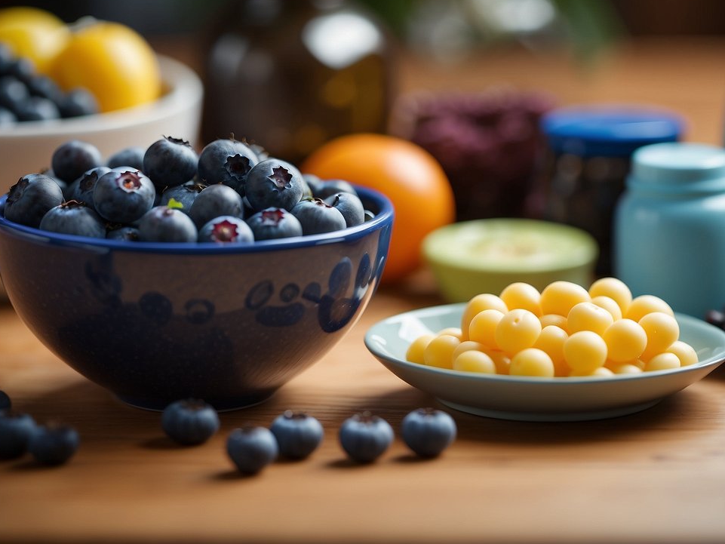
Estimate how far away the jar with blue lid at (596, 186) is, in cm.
83.9
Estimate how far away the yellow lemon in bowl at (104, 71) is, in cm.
84.1
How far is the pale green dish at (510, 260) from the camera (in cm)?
80.5
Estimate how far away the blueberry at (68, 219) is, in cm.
63.8
